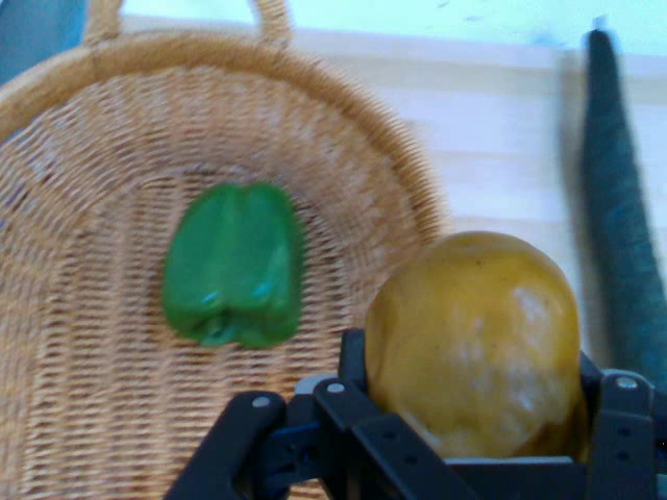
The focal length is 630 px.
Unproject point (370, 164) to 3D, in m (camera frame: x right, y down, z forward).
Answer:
(0.021, -0.050, 0.362)

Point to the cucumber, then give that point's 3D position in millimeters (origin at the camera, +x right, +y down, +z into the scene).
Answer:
(621, 198), at (174, -31, 384)

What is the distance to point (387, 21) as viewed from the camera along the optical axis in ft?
1.581

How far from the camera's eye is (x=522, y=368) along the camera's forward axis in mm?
136

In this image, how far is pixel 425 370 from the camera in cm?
13.9

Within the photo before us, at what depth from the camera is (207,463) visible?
0.110 meters

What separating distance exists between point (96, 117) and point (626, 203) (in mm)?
317

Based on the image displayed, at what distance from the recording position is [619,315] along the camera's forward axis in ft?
1.196

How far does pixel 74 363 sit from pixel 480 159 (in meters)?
0.281

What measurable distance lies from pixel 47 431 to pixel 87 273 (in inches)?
3.46

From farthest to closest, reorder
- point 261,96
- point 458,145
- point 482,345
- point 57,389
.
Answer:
point 458,145 > point 261,96 > point 57,389 > point 482,345

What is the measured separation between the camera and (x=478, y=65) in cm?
45.6

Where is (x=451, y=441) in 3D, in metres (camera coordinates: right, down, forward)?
(0.025, 0.041, 0.135)

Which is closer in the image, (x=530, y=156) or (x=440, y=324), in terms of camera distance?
(x=440, y=324)

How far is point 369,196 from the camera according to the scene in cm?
37.2

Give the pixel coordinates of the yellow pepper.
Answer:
(474,339)

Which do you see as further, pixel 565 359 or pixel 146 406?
pixel 146 406

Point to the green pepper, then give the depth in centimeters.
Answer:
[235, 266], 30.5 centimeters

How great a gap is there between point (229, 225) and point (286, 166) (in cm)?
9.4

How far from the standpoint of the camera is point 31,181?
0.354 metres

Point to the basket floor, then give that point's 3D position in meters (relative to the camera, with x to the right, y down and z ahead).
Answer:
(94, 344), at (-0.132, 0.052, 0.350)
